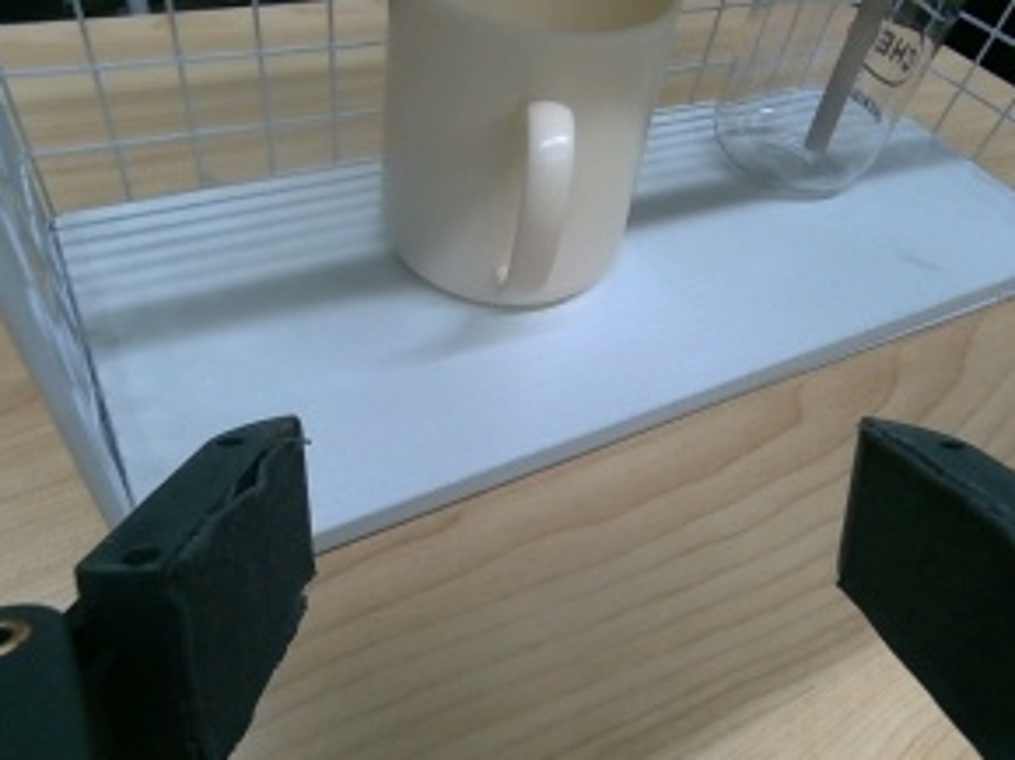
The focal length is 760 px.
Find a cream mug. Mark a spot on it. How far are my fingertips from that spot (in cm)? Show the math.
Where the fingertips would meet: pixel (565, 471), depth: about 11.4 cm
Cream mug: pixel (523, 78), depth: about 19.2 cm
Forward = object depth - fingertip depth = 19.2 - 11.4 = 7.8 cm
Right of the fingertips: about -0.4 cm
Down from the fingertips: about -9.4 cm
Distance = sqrt(forward^2 + right^2 + down^2) = sqrt(7.8^2 + (-0.4)^2 + (-9.4)^2) = 12.2 cm
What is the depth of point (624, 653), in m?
0.199
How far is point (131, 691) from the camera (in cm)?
6.8
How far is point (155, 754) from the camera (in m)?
0.070
